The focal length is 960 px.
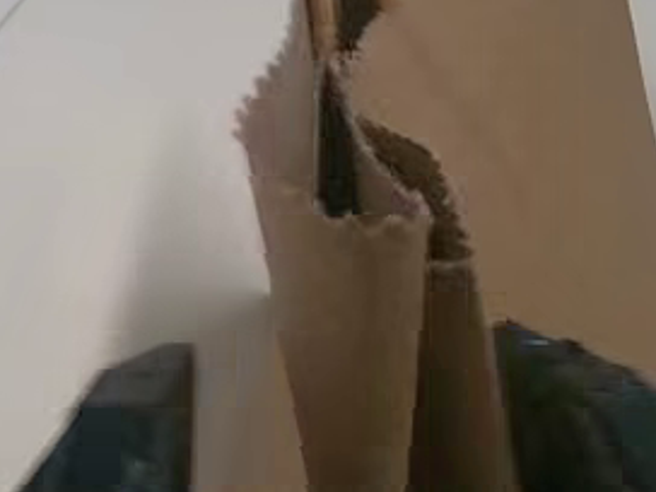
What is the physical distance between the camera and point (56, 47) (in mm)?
444

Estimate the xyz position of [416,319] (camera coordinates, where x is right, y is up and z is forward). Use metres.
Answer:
(0.007, -0.006, 0.076)

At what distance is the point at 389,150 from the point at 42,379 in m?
0.204

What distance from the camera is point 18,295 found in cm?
28.9

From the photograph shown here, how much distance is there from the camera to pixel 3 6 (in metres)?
0.481

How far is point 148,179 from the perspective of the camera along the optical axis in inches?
13.83

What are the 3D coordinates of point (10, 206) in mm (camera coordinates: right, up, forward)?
(-112, 14, 330)

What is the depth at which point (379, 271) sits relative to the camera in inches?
2.89

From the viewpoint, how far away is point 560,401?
3.02 inches

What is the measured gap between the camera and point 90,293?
0.293 meters

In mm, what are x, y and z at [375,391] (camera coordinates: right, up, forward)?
(4, -12, 78)

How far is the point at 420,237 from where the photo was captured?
73mm

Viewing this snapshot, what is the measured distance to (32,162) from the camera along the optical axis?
355 millimetres
